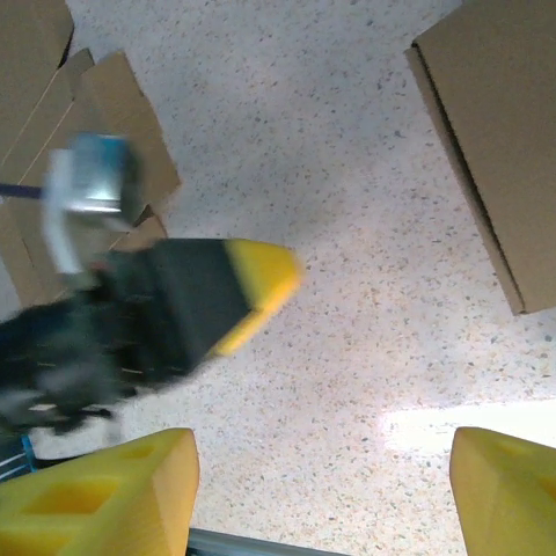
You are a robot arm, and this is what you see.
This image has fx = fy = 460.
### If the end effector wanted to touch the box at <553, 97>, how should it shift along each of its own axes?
9.6 centimetres to the right, 5.9 centimetres up and 13.4 centimetres forward

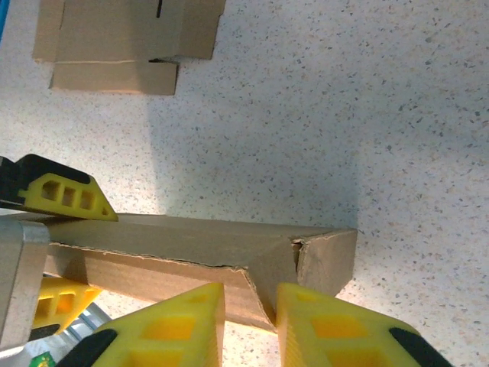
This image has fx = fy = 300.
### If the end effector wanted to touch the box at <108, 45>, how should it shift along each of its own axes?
18.1 centimetres to the left, 6.6 centimetres up and 35.5 centimetres forward

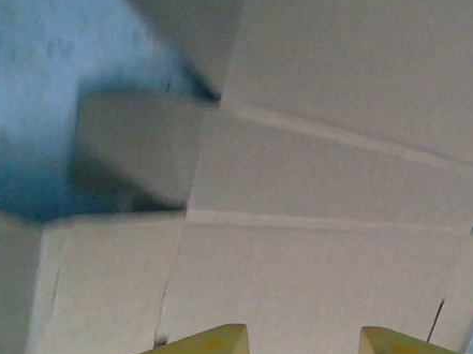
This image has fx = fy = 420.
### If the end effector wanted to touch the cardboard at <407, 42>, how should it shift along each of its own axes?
4.9 centimetres to the right, 4.7 centimetres up and 14.9 centimetres forward

